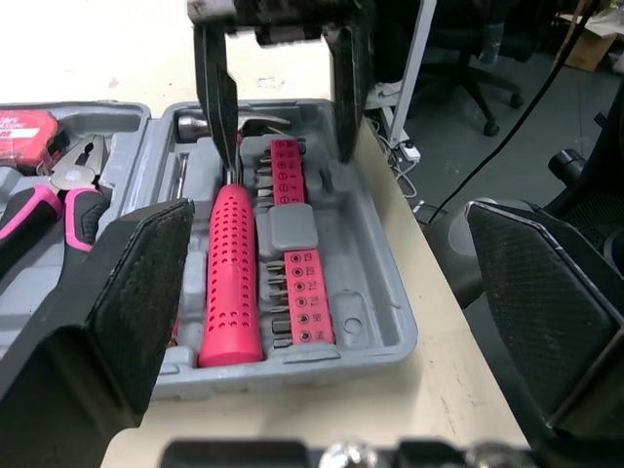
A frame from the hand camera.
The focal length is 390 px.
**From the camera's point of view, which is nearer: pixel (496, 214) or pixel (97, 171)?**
pixel (496, 214)

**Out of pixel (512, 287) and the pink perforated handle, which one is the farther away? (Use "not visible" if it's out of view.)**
the pink perforated handle

